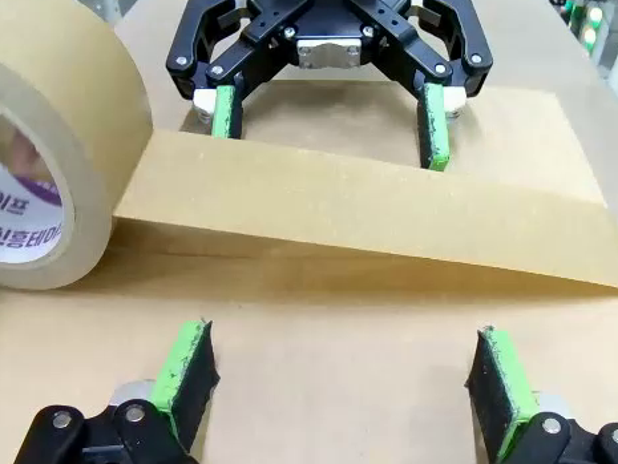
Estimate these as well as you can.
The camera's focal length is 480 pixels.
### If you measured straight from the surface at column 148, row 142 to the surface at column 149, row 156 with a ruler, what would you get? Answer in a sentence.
The surface at column 149, row 156 lies at a distance from the surface at column 148, row 142 of about 0.7 centimetres.

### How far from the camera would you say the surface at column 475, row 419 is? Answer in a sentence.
The surface at column 475, row 419 appears at a camera distance of 13.2 centimetres.

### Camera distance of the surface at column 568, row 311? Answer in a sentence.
The distance from the camera to the surface at column 568, row 311 comes out to 16.0 centimetres.

